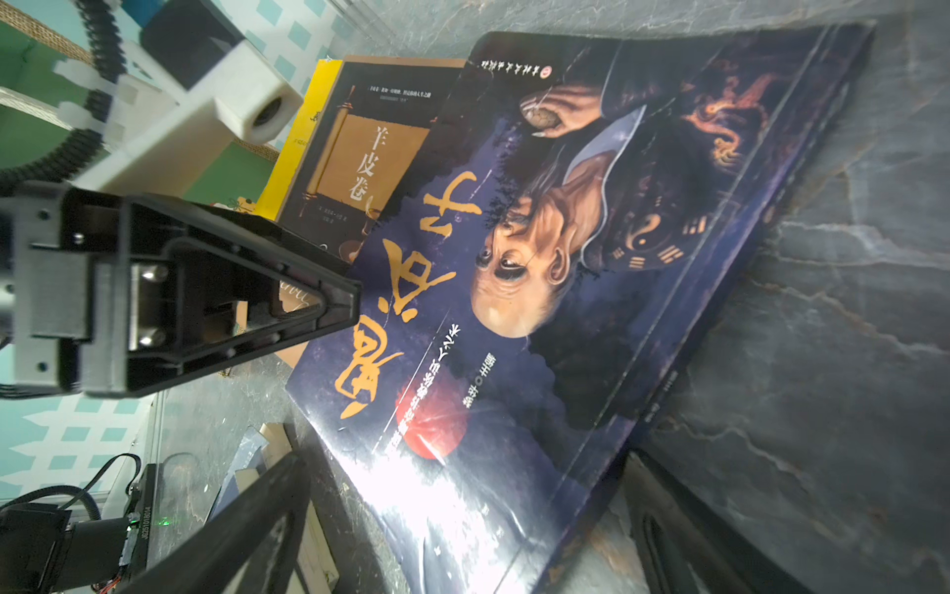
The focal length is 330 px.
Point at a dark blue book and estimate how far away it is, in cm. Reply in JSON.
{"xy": [579, 211], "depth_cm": 12.0}
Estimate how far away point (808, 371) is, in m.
0.09
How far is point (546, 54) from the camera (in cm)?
15.2
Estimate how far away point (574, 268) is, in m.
0.12
